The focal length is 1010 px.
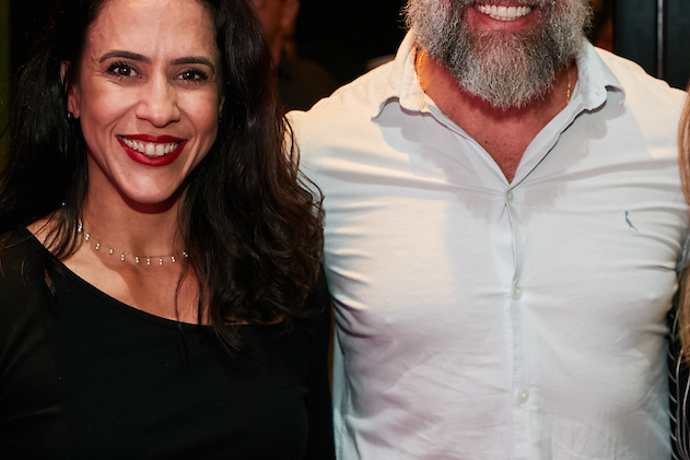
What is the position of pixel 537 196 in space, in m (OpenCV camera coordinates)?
(0.38, -0.07, 1.99)

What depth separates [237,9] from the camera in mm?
1889

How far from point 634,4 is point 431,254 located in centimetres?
107

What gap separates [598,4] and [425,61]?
28.3 inches

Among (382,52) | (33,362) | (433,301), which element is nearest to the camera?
(33,362)

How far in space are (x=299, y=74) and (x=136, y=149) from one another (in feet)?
4.34

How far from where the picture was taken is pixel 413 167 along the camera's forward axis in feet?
6.72

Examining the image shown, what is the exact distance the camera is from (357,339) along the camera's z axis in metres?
2.06

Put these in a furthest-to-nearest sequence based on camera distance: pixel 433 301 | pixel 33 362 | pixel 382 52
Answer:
pixel 382 52 > pixel 433 301 > pixel 33 362

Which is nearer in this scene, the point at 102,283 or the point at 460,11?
the point at 102,283

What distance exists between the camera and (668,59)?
101 inches

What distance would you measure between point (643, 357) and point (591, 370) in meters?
0.13

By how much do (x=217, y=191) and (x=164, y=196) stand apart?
191mm

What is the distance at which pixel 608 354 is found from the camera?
193 cm

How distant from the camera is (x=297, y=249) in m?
1.94

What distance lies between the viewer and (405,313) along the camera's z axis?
196cm

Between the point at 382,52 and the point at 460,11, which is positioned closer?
the point at 460,11

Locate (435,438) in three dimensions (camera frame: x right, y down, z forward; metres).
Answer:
(0.17, 0.40, 1.94)

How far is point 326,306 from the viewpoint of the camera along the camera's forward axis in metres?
2.00

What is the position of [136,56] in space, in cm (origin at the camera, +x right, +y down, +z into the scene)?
(-35, -30, 177)

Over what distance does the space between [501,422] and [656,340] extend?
0.37 metres

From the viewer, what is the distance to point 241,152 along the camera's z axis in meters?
1.97

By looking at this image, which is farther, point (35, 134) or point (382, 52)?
point (382, 52)
